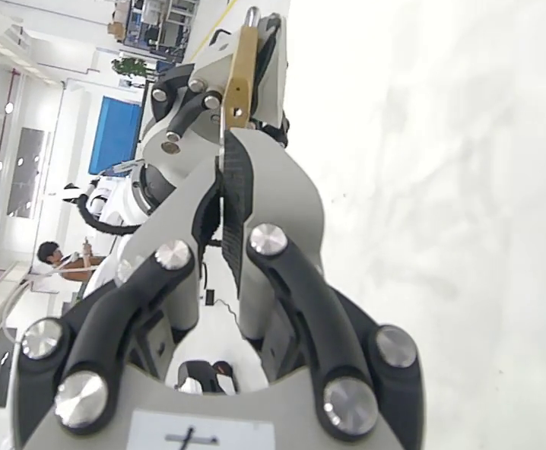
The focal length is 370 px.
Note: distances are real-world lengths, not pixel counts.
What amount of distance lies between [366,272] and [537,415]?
0.534 feet

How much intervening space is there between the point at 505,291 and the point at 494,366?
0.155 feet

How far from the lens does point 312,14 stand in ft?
1.60

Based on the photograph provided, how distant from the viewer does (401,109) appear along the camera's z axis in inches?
13.28

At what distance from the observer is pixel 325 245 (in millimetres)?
443

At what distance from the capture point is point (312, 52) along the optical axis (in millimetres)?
488

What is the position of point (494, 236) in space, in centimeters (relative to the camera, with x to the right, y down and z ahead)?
(14.0, 0.5, 26.3)

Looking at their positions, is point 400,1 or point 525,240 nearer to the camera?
point 525,240

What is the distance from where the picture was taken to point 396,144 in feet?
1.13

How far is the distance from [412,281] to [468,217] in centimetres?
7.2

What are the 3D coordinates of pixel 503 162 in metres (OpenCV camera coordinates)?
(0.147, -0.042, 0.256)

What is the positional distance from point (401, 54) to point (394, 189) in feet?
0.41

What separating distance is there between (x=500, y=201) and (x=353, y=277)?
167 millimetres

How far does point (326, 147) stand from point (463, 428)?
0.29 m

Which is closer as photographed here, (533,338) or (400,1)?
(533,338)

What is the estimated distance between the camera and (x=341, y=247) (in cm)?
41.7

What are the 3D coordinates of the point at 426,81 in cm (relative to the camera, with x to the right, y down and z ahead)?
(12.8, -12.0, 31.2)

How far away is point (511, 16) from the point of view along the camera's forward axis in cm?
24.5

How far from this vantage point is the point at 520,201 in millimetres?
248

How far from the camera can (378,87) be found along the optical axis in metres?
0.37
